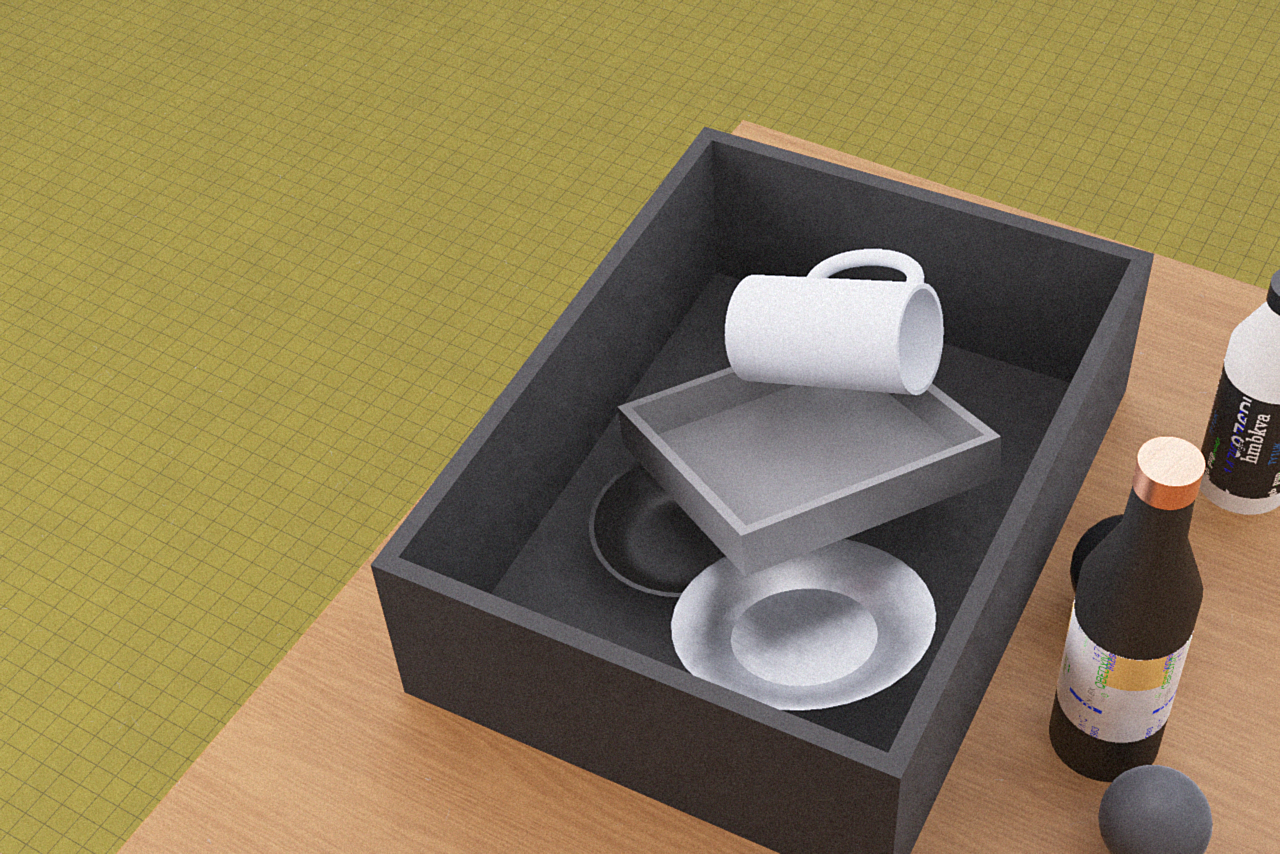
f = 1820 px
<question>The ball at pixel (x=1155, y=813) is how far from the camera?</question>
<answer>About 91.4 cm.</answer>
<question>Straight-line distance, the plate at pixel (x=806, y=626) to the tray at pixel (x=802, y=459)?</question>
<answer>About 11.7 cm.</answer>
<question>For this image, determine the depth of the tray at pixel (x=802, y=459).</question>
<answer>About 110.2 cm.</answer>
